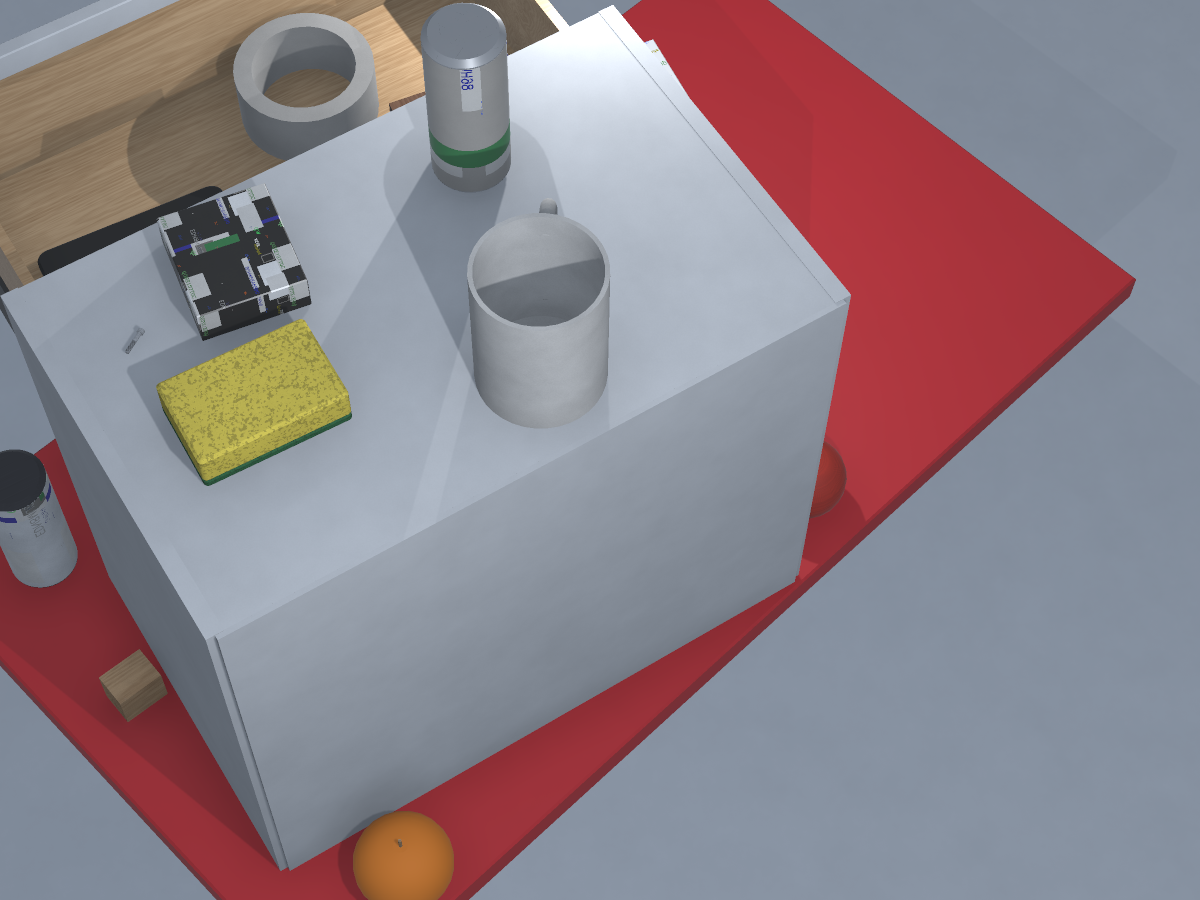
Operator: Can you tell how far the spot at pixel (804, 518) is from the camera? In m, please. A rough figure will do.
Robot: 1.7 m
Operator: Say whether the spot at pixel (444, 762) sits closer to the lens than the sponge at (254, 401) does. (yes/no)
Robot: no
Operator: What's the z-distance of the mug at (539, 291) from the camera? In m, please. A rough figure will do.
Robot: 1.4 m
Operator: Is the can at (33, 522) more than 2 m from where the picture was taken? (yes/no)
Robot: no
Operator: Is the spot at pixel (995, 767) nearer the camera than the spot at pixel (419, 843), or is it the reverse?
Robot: the spot at pixel (419, 843)
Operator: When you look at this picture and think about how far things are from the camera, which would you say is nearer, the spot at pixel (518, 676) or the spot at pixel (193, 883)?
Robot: the spot at pixel (518, 676)
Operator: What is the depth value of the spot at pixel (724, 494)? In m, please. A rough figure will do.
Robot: 1.6 m
